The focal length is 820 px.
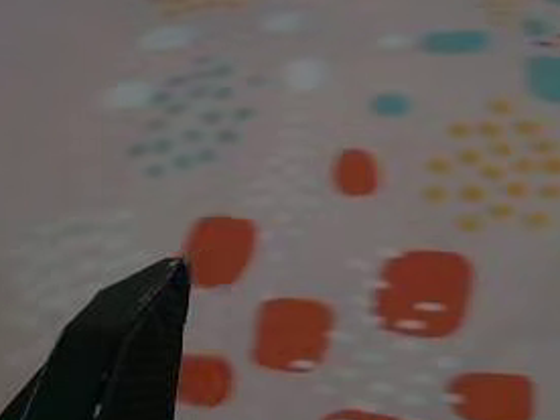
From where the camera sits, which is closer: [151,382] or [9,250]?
[151,382]

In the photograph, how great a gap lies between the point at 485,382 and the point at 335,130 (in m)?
0.12

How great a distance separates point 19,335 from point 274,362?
104 mm

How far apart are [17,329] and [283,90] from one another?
14.3cm

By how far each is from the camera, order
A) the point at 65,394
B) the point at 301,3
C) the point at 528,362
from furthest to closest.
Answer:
1. the point at 301,3
2. the point at 528,362
3. the point at 65,394

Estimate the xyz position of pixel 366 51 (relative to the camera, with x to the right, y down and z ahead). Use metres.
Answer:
(0.038, -0.069, 0.360)

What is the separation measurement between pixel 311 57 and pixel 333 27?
2.3 centimetres

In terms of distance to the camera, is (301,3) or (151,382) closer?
(151,382)

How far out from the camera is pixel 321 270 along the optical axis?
0.31 meters

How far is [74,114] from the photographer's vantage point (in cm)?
38.7

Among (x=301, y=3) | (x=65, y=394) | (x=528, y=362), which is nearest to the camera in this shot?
(x=65, y=394)

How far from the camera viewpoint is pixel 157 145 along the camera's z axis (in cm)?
36.1

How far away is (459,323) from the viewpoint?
0.967ft

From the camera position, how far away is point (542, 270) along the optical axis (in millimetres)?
294

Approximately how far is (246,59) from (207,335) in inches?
5.01

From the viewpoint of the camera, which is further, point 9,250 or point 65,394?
point 9,250

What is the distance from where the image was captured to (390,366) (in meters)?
0.30

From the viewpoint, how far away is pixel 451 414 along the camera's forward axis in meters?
0.29

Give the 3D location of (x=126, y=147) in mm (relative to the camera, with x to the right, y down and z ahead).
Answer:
(-65, -27, 365)

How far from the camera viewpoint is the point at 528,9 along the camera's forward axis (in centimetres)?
36.6

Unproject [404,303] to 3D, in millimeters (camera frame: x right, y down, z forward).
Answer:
(45, 34, 302)

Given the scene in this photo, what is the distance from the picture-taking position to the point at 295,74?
1.183 feet

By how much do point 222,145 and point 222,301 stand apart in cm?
6.9
